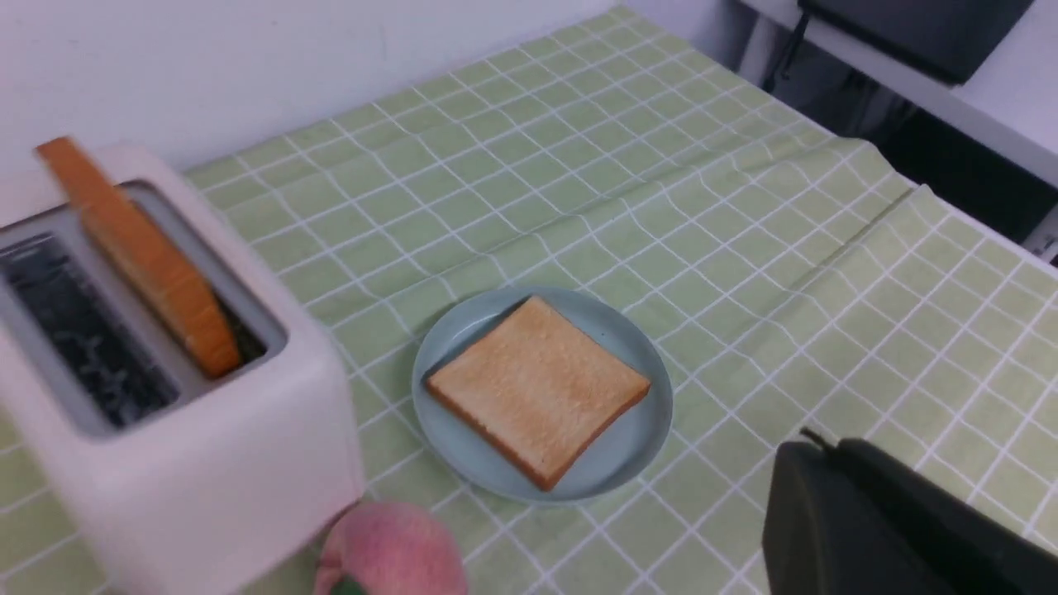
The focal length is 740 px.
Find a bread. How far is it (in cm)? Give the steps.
Position in the image: (538, 387)
Endpoints: (482, 338), (596, 436)
Size in pixels = √((596 − 482)² + (436 − 338)²) = 150 px
Physical size ≈ 10.9 cm
Distance from the camera = focal length × physical size / size in pixels = 740 × 10.9 / 150 = 53.8 cm
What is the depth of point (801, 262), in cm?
68.9
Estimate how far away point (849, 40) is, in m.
1.039
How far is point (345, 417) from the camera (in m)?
0.377
